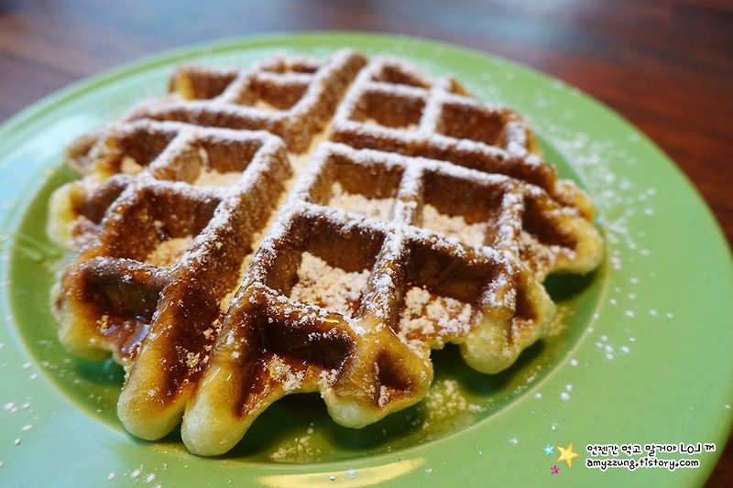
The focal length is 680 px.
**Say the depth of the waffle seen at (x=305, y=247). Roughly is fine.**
0.16 m

